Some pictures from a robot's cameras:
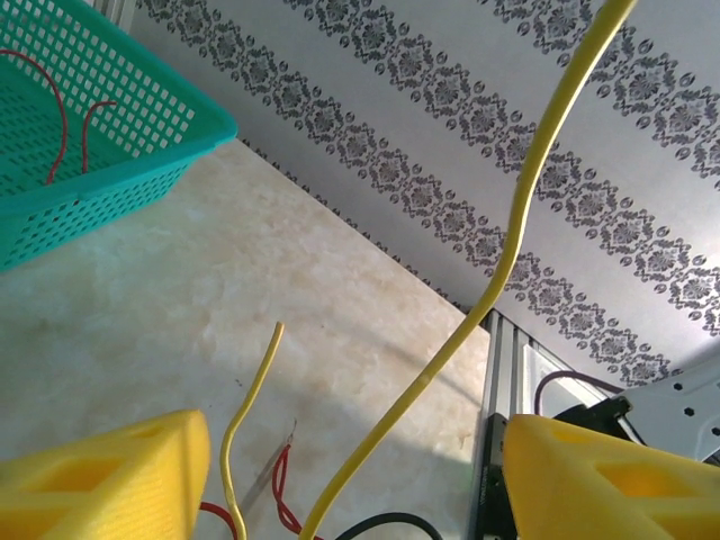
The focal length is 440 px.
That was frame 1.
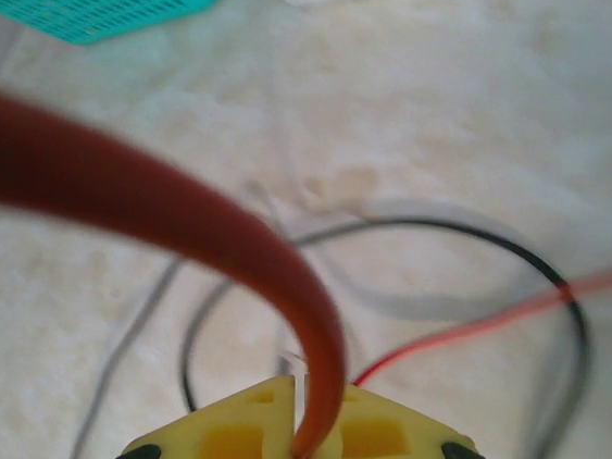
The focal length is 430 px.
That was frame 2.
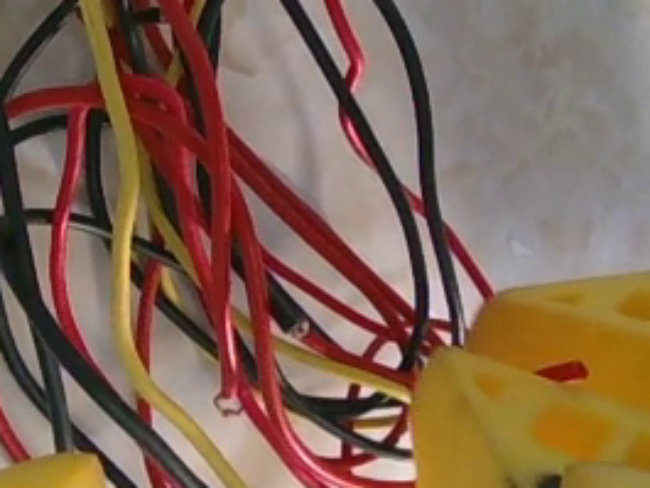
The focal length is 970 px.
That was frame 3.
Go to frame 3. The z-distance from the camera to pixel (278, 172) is 25.4 cm.
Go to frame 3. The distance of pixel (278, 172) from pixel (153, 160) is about 6.4 cm.
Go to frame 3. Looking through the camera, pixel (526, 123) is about 34.1 cm away.
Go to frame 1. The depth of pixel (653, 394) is 32.5 cm.
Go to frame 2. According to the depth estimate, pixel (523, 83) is 17.6 cm from the camera.
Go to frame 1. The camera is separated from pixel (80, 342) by 30.8 cm.
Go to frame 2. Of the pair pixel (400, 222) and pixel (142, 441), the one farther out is pixel (400, 222).
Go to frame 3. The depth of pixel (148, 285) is 22.3 cm.
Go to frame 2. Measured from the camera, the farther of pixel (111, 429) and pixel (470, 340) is pixel (111, 429).
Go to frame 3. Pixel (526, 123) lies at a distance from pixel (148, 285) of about 17.1 cm.
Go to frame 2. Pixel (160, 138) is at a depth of 29.0 cm.
